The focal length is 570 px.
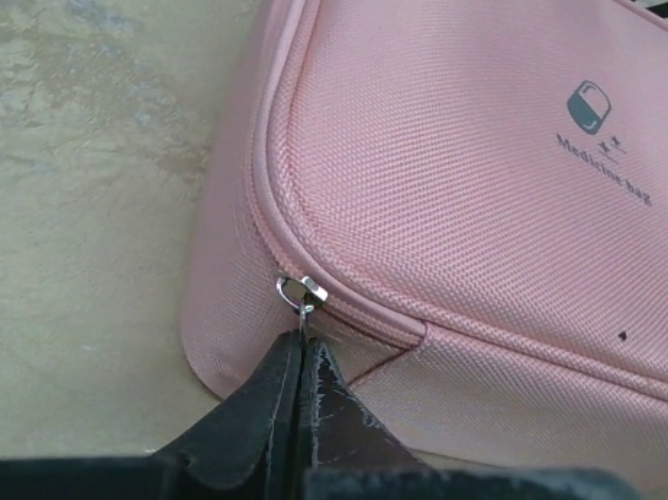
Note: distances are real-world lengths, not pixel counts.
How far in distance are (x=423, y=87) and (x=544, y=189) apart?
0.160ft

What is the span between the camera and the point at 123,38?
264 millimetres

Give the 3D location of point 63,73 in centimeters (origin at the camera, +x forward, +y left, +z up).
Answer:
(24.0, 11.6, 7.5)

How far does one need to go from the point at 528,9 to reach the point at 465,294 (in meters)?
0.151

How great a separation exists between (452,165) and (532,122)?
50 mm

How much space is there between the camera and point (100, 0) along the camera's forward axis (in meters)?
0.270

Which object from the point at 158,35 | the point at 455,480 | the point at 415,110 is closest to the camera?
the point at 455,480

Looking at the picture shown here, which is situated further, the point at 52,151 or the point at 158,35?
the point at 158,35

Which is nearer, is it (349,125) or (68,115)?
(349,125)

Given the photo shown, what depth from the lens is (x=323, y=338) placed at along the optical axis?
141mm

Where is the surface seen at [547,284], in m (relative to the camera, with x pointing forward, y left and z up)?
(0.153, -0.058, -0.009)

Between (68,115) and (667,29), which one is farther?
(667,29)

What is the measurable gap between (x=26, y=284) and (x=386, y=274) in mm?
130

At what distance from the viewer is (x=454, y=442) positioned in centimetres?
18.9

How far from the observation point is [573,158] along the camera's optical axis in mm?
192

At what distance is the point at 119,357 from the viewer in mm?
191

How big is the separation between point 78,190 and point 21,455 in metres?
0.098

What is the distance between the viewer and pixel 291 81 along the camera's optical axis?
0.151 m

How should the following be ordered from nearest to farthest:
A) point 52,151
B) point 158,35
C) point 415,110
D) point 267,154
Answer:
1. point 267,154
2. point 415,110
3. point 52,151
4. point 158,35

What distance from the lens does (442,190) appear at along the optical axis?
15.4 centimetres

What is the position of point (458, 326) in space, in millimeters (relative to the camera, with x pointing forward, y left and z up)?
(138, -30, -19)

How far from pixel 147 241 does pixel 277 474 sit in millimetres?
161

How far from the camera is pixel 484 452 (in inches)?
7.72
